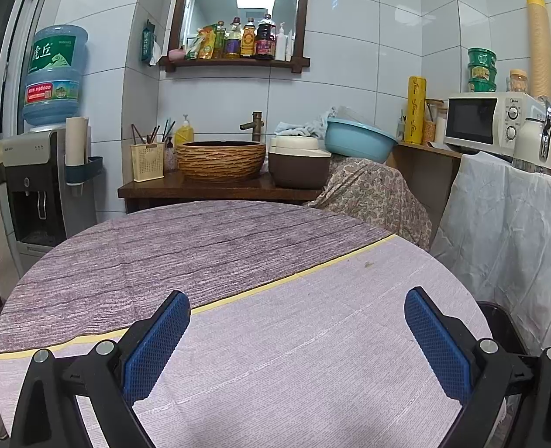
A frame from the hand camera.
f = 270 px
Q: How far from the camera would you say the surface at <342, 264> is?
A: The surface at <342, 264> sits 45.5 centimeters from the camera.
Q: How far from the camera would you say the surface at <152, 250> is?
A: The surface at <152, 250> sits 45.9 centimeters from the camera.
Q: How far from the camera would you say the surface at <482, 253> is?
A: The surface at <482, 253> sits 65.6 centimeters from the camera.
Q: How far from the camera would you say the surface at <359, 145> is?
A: The surface at <359, 145> sits 101.7 centimeters from the camera.
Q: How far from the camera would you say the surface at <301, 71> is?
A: The surface at <301, 71> sits 122.2 centimeters from the camera.
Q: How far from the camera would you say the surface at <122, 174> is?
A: The surface at <122, 174> sits 96.3 centimeters from the camera.
